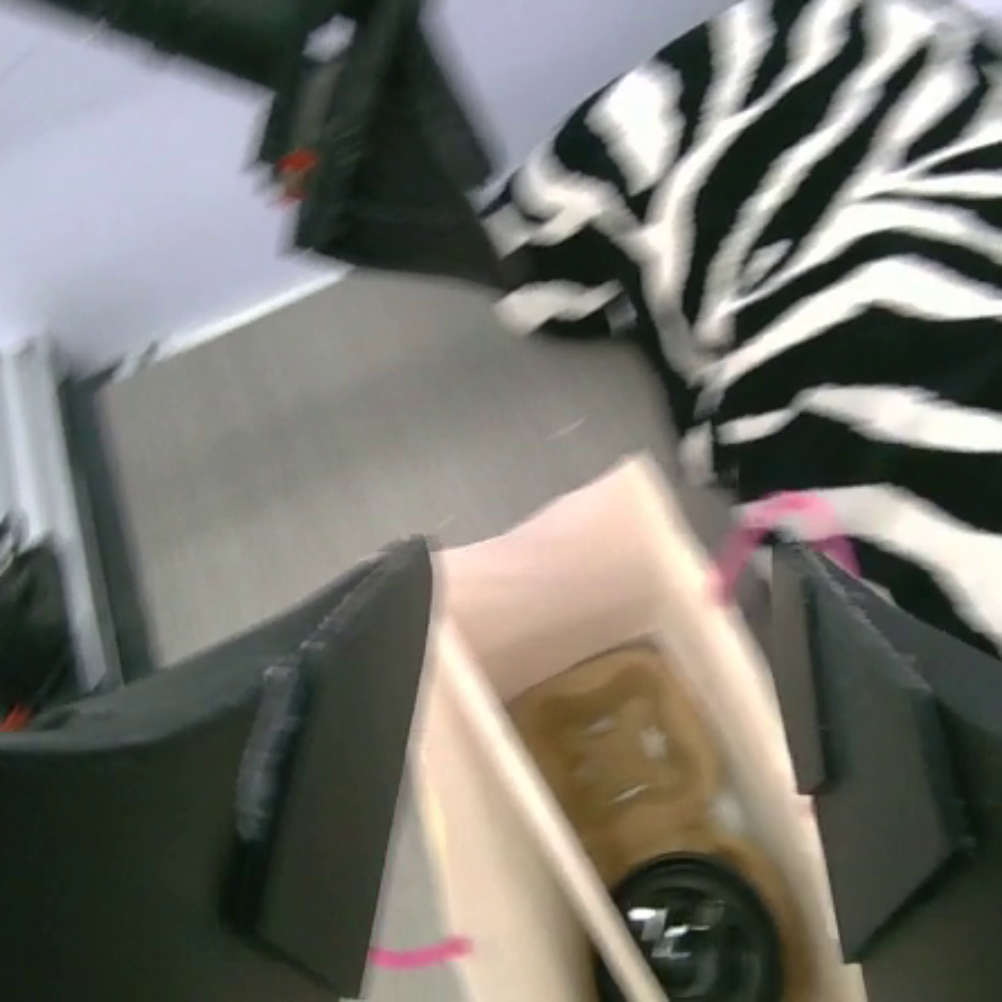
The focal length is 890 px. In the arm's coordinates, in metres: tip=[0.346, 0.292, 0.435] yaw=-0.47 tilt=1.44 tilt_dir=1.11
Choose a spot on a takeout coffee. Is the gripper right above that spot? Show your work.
Takeout coffee: pixel (687, 940)
Spot straight below the gripper: (668, 862)
Gap right in the image ~ 0.008 m
Gap up in the image ~ -0.034 m
Image right, in the arm's axes = (cos(yaw), sin(yaw)) = (cos(-0.47), sin(-0.47)) = (0.892, -0.453)
Image up, in the arm's axes = (-sin(yaw), cos(yaw)) = (0.453, 0.892)
Move = gap right * image right + gap up * image up = 0.008 * (0.892, -0.453) + (-0.034) * (0.453, 0.892) = (-0.008, -0.034) m
New position = tip + move = (0.346, 0.292) + (-0.008, -0.034) = (0.338, 0.258) m
Length of the move = sqrt((-0.008)**2 + (-0.034)**2) = 0.035 m
Lined up (within 0.02 m)? 0.035 >= 0.02, so no
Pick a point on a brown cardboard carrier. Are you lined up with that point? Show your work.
Brown cardboard carrier: pixel (609, 744)
Spot straight below the gripper: (668, 862)
Gap right in the image ~ -0.037 m
Gap up in the image ~ 0.080 m
Image right, in the arm's axes = (cos(yaw), sin(yaw)) = (cos(-0.47), sin(-0.47)) = (0.892, -0.453)
Image up, in the arm's axes = (-sin(yaw), cos(yaw)) = (0.453, 0.892)
Move = gap right * image right + gap up * image up = -0.037 * (0.892, -0.453) + 0.080 * (0.453, 0.892) = (0.003, 0.088) m
New position = tip + move = (0.346, 0.292) + (0.003, 0.088) = (0.349, 0.380) m
Length of the move = sqrt(0.003**2 + 0.088**2) = 0.088 m
Lined up (within 0.02 m)? 0.088 >= 0.02, so no
